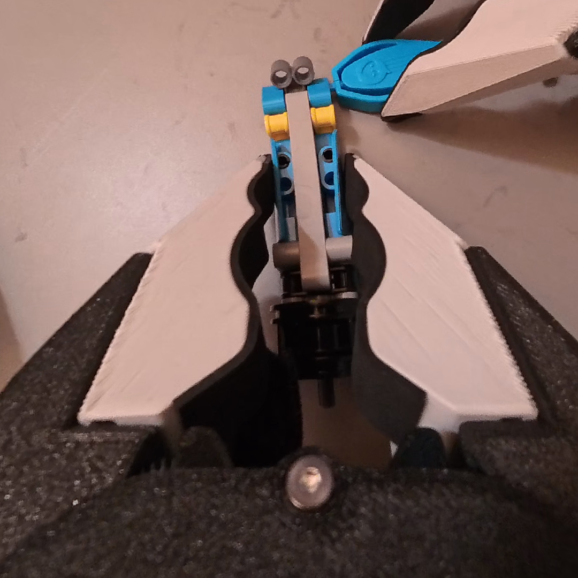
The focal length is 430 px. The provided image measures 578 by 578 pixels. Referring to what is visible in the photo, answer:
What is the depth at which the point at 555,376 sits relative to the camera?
0.07 meters

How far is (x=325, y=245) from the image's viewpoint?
0.12 m

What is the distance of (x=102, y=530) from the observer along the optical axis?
55 millimetres

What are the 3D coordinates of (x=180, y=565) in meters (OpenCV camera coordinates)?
(-0.011, 0.027, 0.052)

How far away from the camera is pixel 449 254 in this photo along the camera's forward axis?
9.1 cm

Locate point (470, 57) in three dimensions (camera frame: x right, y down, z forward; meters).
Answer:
(0.049, -0.062, 0.102)

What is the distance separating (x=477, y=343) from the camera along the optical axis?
7.5 centimetres

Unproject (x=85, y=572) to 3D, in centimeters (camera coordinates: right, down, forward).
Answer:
(-2.0, 2.8, 5.3)

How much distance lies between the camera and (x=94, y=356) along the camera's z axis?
0.251 feet

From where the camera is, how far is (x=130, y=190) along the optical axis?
16.2 cm

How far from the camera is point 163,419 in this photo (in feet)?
0.23

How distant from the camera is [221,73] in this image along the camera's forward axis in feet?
0.52

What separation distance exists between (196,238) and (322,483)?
58 mm
